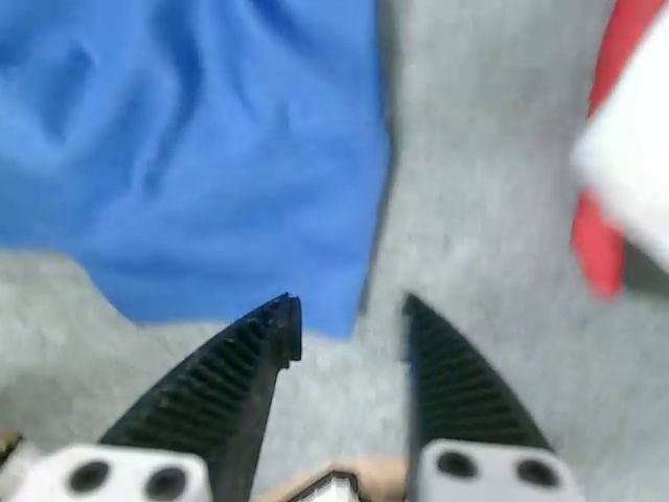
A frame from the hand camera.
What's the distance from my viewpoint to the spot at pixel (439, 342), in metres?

Somewhere near 0.109 m.

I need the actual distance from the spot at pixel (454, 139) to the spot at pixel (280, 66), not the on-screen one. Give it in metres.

Around 0.066 m.

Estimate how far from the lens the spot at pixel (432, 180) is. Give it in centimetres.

17.9 cm.

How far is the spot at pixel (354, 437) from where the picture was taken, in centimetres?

25.6 cm or so.

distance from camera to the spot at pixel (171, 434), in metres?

0.083 m.

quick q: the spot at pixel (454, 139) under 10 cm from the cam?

no

